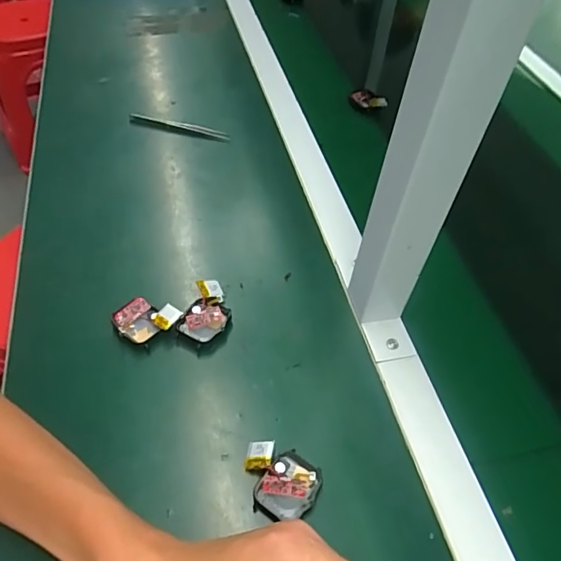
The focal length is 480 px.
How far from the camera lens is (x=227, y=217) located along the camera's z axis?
509 mm

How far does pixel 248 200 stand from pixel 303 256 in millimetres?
96

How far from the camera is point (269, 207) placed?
0.518 meters

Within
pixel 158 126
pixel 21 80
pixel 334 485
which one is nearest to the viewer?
pixel 334 485

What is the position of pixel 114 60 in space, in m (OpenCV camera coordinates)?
(-0.238, -0.315, 0.681)

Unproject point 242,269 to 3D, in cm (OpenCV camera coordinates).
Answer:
(-3.7, -1.0, 46.1)

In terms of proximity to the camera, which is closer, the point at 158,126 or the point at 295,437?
the point at 295,437

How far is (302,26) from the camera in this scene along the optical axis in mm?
839

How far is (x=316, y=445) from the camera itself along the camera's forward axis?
1.186 ft

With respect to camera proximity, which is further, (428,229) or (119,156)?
(119,156)

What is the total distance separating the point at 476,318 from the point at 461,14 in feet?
2.202

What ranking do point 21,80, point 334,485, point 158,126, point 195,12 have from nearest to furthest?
1. point 334,485
2. point 158,126
3. point 195,12
4. point 21,80

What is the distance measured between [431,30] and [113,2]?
0.776 meters

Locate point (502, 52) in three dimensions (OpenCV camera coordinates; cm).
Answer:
(11.5, -11.8, 24.5)

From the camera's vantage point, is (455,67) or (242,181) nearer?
(455,67)

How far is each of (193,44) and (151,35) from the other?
0.066 meters

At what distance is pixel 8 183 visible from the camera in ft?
4.993

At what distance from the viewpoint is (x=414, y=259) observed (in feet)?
1.215

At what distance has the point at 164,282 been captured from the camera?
45.1 cm

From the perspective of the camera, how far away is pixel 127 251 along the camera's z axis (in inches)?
18.39

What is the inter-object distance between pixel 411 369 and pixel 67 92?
575mm

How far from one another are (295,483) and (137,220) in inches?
11.96

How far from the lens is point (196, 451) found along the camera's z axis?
0.357 metres
